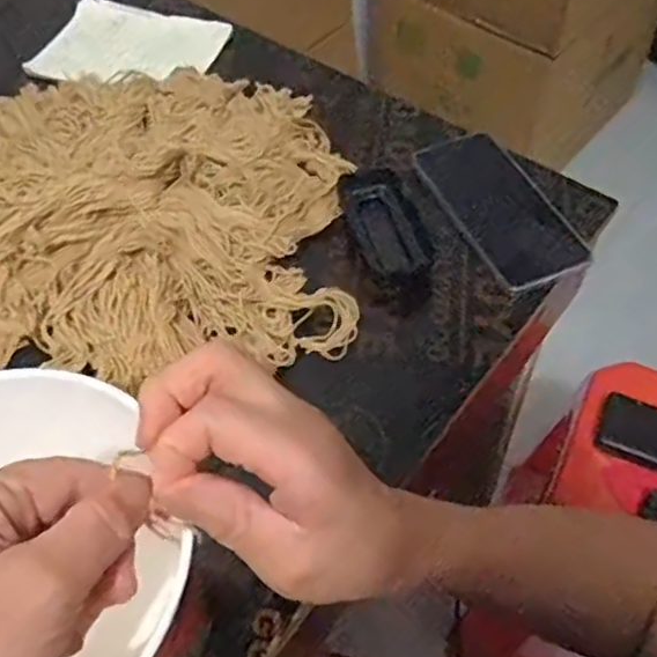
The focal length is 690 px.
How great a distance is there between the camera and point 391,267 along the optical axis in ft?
1.714

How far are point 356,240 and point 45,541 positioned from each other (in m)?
0.364

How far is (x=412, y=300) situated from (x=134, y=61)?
395 millimetres

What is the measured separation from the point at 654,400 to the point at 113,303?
68.2cm

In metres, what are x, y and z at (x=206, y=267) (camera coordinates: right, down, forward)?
(-0.085, -0.044, 0.494)

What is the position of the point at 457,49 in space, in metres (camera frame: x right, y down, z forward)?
(0.285, -0.614, 1.472)

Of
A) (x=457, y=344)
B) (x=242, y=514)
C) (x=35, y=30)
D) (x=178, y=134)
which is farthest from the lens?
(x=35, y=30)

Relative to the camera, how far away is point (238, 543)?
26.7 cm

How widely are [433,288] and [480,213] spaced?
0.278ft

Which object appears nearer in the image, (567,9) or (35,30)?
(35,30)

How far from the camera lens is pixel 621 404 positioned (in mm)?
837

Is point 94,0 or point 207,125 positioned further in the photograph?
point 94,0

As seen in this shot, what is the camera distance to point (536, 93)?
143.6 centimetres

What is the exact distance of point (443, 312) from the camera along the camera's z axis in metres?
0.499

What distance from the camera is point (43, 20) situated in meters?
0.731

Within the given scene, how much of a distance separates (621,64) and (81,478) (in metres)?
1.226

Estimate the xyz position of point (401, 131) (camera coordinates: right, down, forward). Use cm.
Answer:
(6.8, -17.9, 61.5)

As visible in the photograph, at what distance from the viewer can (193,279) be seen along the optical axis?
489 millimetres

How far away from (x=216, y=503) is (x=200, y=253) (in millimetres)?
265

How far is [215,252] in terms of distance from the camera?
0.500 metres

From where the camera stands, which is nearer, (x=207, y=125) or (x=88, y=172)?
(x=88, y=172)

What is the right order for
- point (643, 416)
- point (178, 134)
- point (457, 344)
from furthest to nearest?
point (643, 416)
point (178, 134)
point (457, 344)

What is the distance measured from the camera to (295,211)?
21.28 inches
